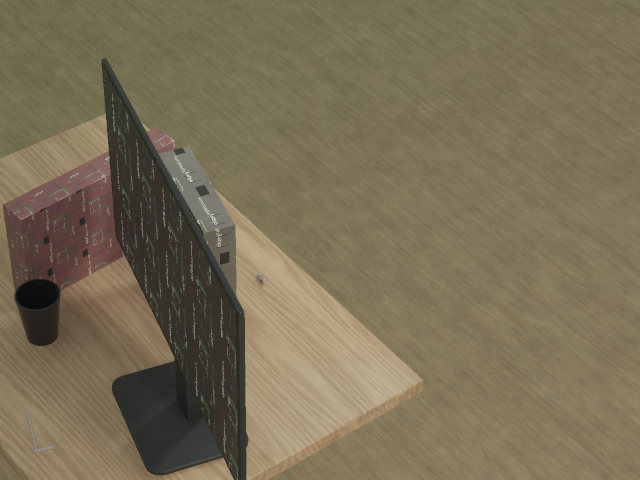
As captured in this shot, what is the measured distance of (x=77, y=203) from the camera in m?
2.772

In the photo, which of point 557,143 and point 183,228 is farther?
point 557,143

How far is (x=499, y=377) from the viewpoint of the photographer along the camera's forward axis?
12.681ft

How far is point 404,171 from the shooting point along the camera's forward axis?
4.417 m

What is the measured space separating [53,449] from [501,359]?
1564 millimetres

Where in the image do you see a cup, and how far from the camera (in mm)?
(39, 310), 2692 mm

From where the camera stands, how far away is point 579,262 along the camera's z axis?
13.668 ft

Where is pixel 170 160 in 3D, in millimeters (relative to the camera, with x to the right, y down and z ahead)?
(-244, -130, 2693)

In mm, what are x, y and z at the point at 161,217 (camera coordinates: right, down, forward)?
(-230, -33, 2395)

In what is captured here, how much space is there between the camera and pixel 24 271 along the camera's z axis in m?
2.785

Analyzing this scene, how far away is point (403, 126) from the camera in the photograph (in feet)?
14.962

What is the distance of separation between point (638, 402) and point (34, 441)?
1699 mm

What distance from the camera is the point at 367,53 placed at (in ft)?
15.785

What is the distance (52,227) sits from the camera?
9.057ft

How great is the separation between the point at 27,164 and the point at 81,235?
352 millimetres

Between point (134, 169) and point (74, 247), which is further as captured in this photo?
point (74, 247)

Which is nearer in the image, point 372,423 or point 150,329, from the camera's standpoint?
point 150,329

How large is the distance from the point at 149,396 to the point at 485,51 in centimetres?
242.9
